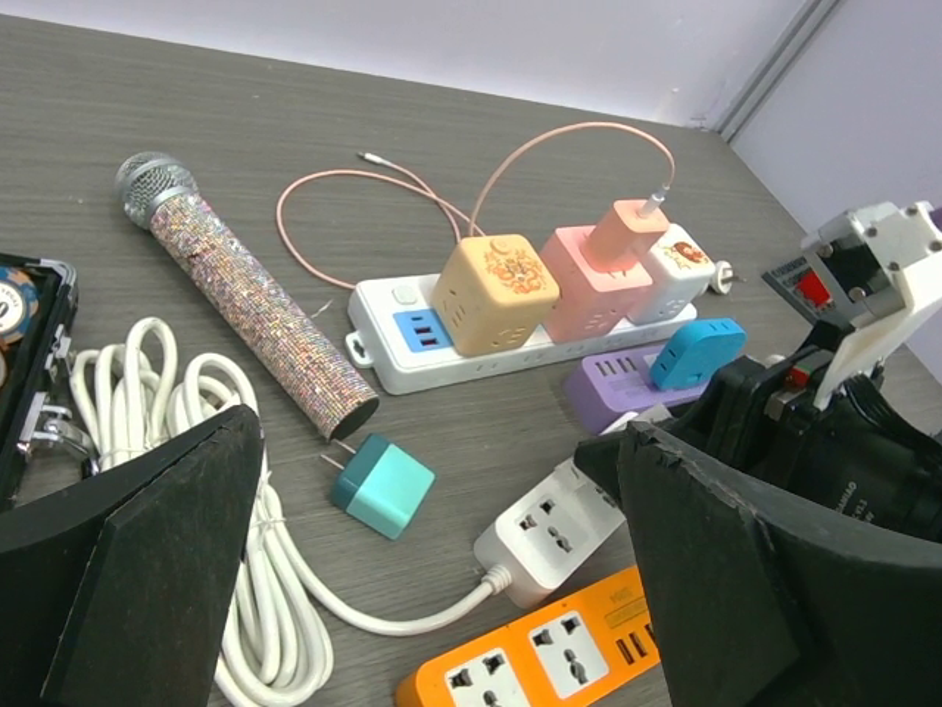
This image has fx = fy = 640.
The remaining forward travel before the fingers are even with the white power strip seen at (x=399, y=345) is 183 millimetres.
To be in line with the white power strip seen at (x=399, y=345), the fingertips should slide 30 millimetres left.
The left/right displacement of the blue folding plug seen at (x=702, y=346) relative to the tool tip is 177 millimetres right.
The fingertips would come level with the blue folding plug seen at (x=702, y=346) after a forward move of 205 millimetres.
